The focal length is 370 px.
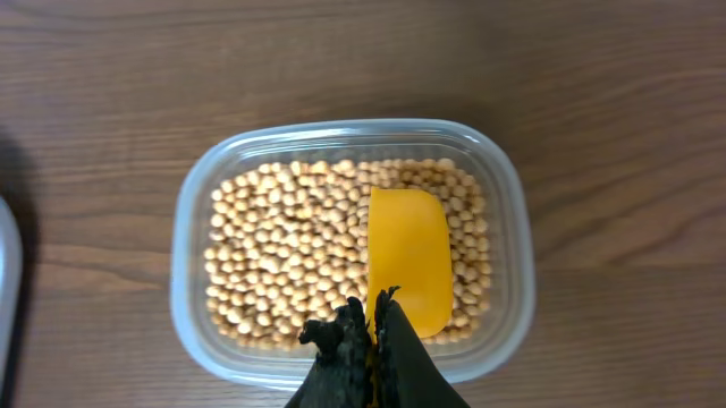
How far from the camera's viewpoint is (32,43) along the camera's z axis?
0.291 metres

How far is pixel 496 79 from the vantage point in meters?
0.251

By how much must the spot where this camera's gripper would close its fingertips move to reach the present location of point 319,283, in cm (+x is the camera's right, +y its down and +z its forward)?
(-1.9, 0.4, 8.2)

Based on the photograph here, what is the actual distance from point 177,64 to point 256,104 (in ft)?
0.241

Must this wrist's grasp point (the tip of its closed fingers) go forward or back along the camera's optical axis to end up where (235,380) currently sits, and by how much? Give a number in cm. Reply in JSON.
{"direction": "forward", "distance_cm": 6.6}

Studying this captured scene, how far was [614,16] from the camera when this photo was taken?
25.3cm

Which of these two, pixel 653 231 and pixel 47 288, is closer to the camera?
pixel 653 231

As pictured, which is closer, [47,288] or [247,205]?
[247,205]

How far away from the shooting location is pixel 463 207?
187 millimetres

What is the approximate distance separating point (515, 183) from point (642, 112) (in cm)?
14.8

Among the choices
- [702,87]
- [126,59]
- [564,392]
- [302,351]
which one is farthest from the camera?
[126,59]

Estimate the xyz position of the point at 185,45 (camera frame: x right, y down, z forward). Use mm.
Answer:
(-132, -119, 278)

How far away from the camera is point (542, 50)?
25.3 centimetres

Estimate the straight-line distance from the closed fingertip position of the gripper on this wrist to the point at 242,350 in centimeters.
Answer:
9.6

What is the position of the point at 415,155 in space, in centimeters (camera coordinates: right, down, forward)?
(2.9, -2.4, 18.9)

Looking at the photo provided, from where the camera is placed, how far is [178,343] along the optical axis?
0.767ft

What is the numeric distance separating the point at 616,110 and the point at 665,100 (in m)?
0.032

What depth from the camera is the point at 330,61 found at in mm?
264

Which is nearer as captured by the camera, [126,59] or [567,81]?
[567,81]

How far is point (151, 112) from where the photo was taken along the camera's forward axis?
0.269m

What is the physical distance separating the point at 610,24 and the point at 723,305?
0.627 feet

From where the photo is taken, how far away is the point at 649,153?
0.232 meters

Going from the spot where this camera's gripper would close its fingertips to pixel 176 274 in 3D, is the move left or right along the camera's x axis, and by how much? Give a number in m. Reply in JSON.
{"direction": "left", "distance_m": 0.084}

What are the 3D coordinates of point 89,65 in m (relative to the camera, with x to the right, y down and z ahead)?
(-0.209, -0.106, 0.282)

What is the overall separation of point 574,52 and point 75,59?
1.216ft

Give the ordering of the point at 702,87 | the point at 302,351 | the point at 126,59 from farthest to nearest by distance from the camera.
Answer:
the point at 126,59
the point at 702,87
the point at 302,351

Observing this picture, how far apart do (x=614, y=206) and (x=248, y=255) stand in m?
0.220
